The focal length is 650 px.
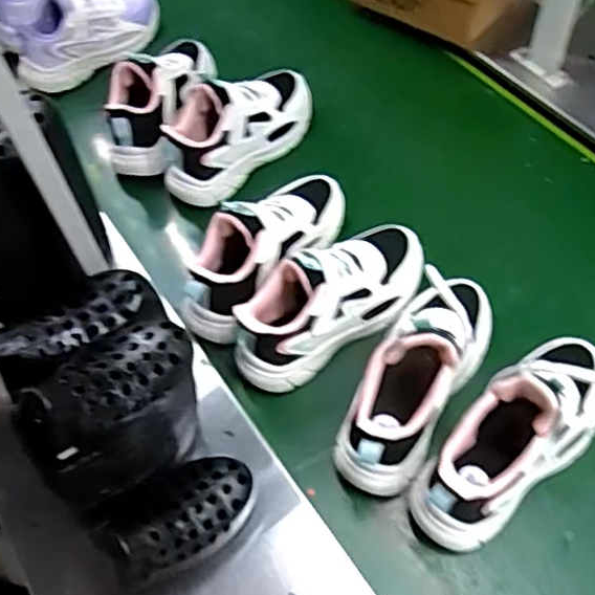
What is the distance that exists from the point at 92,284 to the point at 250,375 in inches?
7.07

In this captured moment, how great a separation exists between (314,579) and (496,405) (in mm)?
214

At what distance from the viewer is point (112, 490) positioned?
54.3 centimetres

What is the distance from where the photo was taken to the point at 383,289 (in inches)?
26.91

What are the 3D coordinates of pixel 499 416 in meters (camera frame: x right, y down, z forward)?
(0.177, 0.105, 0.562)

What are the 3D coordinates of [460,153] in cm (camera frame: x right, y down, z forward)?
(21.0, -18.5, 82.9)

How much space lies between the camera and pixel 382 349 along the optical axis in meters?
0.577

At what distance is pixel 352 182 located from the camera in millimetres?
840

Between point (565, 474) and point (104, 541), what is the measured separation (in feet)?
1.361

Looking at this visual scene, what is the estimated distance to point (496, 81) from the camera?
0.886 metres

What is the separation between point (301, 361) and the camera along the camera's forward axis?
0.655 meters

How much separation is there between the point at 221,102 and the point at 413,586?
565 millimetres

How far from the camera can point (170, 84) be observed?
0.850 metres

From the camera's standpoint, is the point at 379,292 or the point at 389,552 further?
the point at 379,292

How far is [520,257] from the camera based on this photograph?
0.759 meters

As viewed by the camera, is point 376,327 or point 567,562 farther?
point 376,327

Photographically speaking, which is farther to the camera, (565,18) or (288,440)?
(565,18)

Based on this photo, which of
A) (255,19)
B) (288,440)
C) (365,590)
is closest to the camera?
(365,590)

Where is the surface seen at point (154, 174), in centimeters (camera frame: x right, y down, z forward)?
(-18.2, -15.7, 84.2)

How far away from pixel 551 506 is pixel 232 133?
0.540 m

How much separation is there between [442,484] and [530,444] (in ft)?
0.270

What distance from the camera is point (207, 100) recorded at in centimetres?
80.9

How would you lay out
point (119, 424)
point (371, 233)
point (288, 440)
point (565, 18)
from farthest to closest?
point (565, 18) → point (371, 233) → point (288, 440) → point (119, 424)
